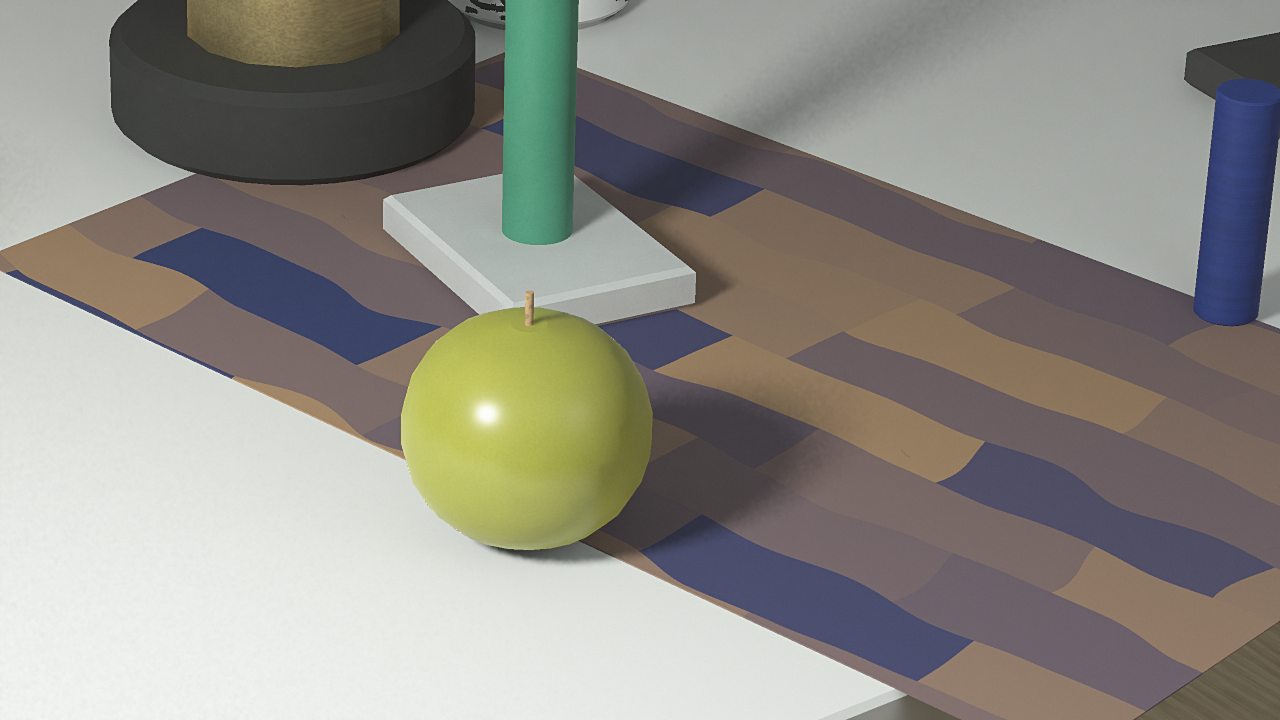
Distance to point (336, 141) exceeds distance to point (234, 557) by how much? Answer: 0.22 m.
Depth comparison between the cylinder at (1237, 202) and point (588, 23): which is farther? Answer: Point (588, 23).
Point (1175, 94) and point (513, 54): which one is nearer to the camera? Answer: Point (513, 54).
